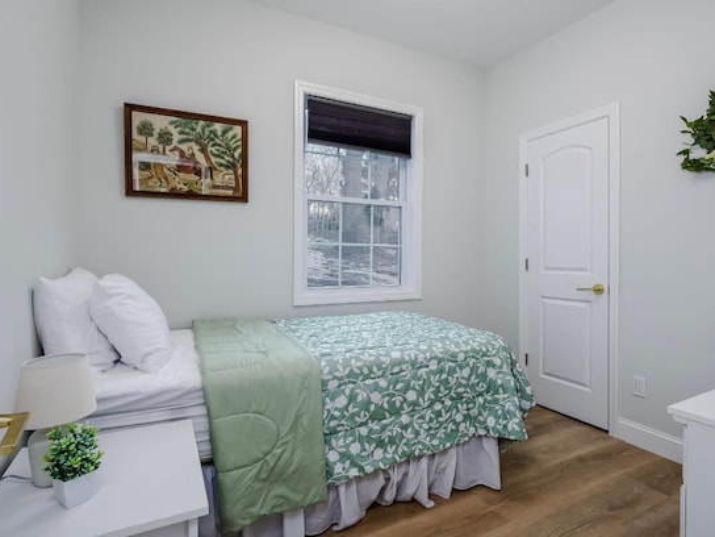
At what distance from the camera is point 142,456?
4.07 ft

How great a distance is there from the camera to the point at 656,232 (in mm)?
2454

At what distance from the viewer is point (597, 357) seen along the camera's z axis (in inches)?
110

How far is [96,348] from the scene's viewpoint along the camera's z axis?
1.65 meters

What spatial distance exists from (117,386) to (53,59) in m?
1.51

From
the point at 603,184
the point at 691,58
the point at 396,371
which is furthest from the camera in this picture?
the point at 603,184

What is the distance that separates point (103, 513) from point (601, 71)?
137 inches

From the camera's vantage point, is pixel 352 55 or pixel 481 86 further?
pixel 481 86

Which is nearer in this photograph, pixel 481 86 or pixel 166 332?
pixel 166 332

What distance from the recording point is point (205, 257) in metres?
2.70

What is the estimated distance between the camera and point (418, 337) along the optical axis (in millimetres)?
2197

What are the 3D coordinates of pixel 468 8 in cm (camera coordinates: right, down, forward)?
(78, -182, 282)

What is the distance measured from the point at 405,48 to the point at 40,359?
331 centimetres

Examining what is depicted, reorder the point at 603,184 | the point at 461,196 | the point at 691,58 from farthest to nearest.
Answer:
the point at 461,196 → the point at 603,184 → the point at 691,58

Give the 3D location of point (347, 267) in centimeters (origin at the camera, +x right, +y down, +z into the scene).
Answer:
(-8, -1, 330)

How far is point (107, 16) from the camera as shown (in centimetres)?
243

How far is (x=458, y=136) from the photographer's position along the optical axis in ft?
11.8

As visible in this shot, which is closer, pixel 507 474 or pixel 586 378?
pixel 507 474

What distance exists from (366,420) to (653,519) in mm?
1390

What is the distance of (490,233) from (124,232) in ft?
9.52

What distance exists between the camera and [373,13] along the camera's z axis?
2894 mm

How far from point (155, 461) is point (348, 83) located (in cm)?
283

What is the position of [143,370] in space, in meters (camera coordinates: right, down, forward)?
(-0.87, 0.41, 1.64)
